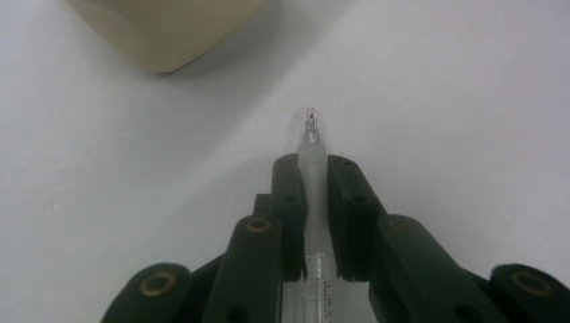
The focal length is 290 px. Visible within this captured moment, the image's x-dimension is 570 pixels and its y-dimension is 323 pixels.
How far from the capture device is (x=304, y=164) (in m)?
0.097

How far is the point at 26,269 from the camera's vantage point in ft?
0.323

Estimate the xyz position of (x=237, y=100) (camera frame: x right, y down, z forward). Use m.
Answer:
(-0.020, -0.025, 0.121)

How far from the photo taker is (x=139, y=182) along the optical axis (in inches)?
4.29

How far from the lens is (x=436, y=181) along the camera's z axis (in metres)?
0.119

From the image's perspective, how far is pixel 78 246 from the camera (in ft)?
0.333

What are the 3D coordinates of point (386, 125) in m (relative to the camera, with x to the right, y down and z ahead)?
(0.043, -0.015, 0.123)

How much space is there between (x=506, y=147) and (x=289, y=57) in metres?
0.102

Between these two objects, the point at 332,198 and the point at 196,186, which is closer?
the point at 332,198

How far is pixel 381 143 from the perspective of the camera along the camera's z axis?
4.77 inches

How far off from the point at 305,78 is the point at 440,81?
2.42 inches

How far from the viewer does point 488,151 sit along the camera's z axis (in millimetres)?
124

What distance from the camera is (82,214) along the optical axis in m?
0.104

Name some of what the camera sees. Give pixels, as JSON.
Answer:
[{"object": "clear pen", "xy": [313, 176]}]

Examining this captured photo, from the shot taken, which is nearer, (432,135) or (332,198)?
(332,198)

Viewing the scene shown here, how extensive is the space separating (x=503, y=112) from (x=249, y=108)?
11.3 cm

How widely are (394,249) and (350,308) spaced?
46 millimetres

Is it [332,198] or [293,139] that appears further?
[293,139]
